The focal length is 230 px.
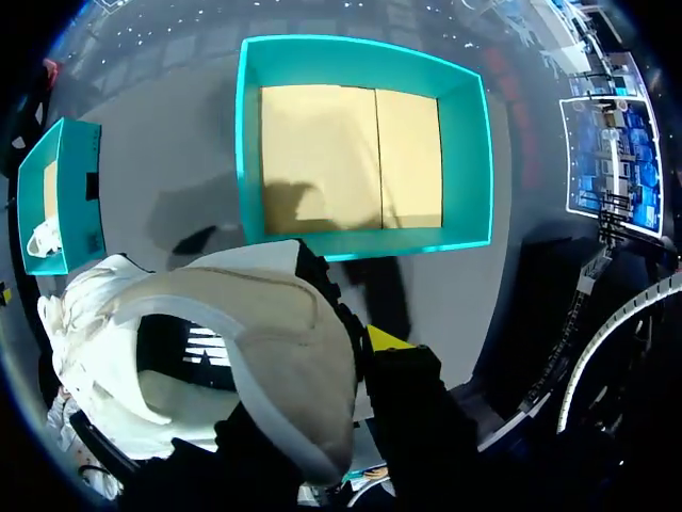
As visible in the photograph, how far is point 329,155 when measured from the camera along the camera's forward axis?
0.362 metres

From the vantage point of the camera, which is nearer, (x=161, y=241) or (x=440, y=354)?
(x=161, y=241)

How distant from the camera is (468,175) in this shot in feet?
1.153

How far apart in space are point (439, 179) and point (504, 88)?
17.53 inches

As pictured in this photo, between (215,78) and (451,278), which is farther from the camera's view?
(451,278)

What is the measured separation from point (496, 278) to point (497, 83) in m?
0.585

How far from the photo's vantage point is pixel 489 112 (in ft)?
1.416

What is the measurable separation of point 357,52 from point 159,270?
1.670 ft

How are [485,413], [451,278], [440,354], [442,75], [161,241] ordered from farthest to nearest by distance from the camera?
[485,413], [440,354], [451,278], [161,241], [442,75]

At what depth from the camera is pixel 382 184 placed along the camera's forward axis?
397 millimetres

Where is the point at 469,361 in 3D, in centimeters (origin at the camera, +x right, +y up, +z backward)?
(42.7, -40.0, -62.1)

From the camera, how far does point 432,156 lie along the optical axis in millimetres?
408

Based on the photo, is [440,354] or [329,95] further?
[440,354]

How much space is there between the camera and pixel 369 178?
38.9 cm

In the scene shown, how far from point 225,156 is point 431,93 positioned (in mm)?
404

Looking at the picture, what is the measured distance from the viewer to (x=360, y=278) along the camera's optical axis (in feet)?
1.436

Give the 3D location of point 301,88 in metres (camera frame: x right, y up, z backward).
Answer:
(-0.078, 0.274, -0.319)

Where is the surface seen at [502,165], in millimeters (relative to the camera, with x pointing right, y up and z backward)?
(422, 214, -475)

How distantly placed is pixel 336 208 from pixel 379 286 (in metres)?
0.183

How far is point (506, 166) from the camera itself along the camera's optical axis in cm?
48.1

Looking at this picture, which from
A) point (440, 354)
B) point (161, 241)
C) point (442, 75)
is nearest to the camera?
point (442, 75)

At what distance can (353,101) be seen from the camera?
13.69 inches

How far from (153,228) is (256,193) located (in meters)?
0.241
